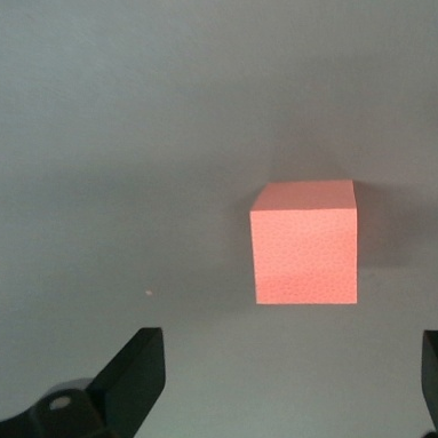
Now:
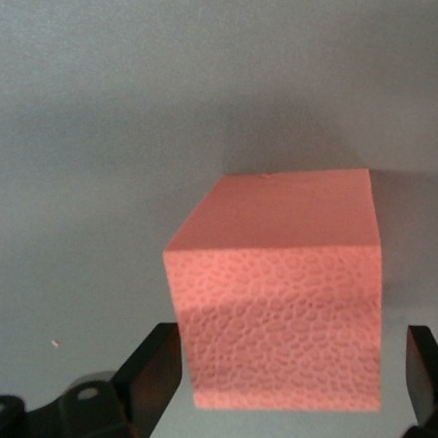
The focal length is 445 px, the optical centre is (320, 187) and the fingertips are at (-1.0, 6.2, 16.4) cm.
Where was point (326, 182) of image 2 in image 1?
[328, 186]
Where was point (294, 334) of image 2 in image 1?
[312, 257]
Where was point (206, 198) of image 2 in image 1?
[263, 191]
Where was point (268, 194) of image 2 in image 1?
[297, 191]
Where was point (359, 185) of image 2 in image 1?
[347, 188]
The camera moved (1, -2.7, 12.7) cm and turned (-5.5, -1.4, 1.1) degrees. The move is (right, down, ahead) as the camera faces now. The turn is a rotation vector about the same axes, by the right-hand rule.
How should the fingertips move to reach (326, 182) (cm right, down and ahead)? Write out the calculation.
Same point in image 1: (328, 186)
Lens distortion: small
Without the rotation = (328, 186) rotated by (5.5, 1.4, -1.1) degrees = (339, 143)
Disparity in y = 143 - 182 = -39 px
Pixels from centre = 143 - 187 = -44 px
Depth = (focal length * move down - pixels from centre * move ahead) / disparity = (445 * (-2.7) - (-44) * 12.7) / (-39) = (-1201.5 - (-558.8)) / (-39) = -642.7 / (-39) = 16.5 cm
Right of the camera = (x - centre x) * depth / focal length = (326 - 320) * 16.5 / 445 = 0.2 cm
Down from the camera = (y - centre y) * depth / focal length = (182 - 187) * 16.5 / 445 = -0.2 cm
Offset = (right, down, depth) - fingertips = (0.2, -0.2, 16.5) - (-1.0, 6.2, 16.4) = (1.2, -6.4, 0.1) cm
Between the fingers? no
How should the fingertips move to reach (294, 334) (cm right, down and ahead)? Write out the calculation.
Same point in image 1: (312, 257)
Lens distortion: small
Without the rotation = (312, 257) rotated by (5.5, 1.4, -1.1) degrees = (324, 214)
Disparity in y = 214 - 334 = -120 px
Pixels from centre = 214 - 187 = 27 px
Depth = (focal length * move down - pixels from centre * move ahead) / disparity = (445 * (-2.7) - 27 * 12.7) / (-120) = (-1201.5 - 342.9) / (-120) = -1544.4 / (-120) = 12.9 cm
Right of the camera = (x - centre x) * depth / focal length = (294 - 320) * 12.9 / 445 = -0.8 cm
Down from the camera = (y - centre y) * depth / focal length = (334 - 187) * 12.9 / 445 = 4.3 cm
Offset = (right, down, depth) - fingertips = (-0.8, 4.3, 12.9) - (-1.0, 6.2, 16.4) = (0.2, -1.9, -3.5) cm
Between the fingers? no
